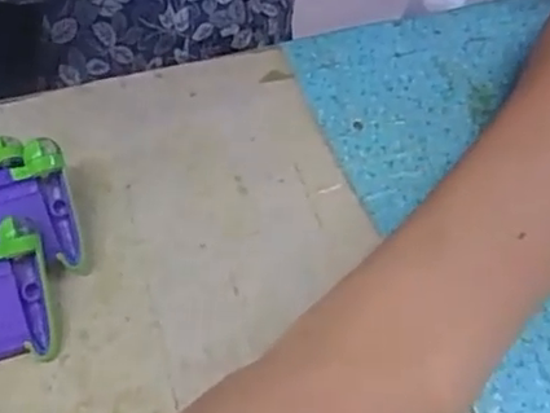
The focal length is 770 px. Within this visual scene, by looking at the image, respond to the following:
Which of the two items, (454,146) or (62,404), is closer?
(62,404)

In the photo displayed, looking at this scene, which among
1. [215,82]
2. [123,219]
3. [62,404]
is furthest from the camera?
[215,82]

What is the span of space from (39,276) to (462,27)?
8.07 inches

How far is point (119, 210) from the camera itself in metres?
0.272

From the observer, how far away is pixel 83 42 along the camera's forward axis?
0.394 m

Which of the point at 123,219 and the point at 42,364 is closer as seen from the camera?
the point at 42,364

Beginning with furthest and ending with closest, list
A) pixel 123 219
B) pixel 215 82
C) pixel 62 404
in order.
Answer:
1. pixel 215 82
2. pixel 123 219
3. pixel 62 404

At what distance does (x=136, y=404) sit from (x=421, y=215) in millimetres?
103

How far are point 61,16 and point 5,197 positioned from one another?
0.167 metres

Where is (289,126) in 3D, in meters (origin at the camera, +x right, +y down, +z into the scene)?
(0.005, -0.031, 0.297)

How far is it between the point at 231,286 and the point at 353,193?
2.27 inches

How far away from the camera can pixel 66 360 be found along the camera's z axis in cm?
24.2

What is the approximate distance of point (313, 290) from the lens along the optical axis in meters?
0.259

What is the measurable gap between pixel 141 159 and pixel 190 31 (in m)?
0.155

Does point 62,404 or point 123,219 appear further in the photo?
point 123,219

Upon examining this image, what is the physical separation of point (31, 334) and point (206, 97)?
115 mm

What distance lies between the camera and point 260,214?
277 millimetres

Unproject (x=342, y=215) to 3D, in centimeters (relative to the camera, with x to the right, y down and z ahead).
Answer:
(2.4, 0.3, 27.7)

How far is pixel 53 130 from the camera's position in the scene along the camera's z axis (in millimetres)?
290

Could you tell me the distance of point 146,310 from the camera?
0.253 m

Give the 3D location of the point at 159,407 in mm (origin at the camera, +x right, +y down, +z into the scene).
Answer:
(-35, 60, 237)

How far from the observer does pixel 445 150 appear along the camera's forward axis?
0.292 meters

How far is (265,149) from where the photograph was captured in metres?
0.291
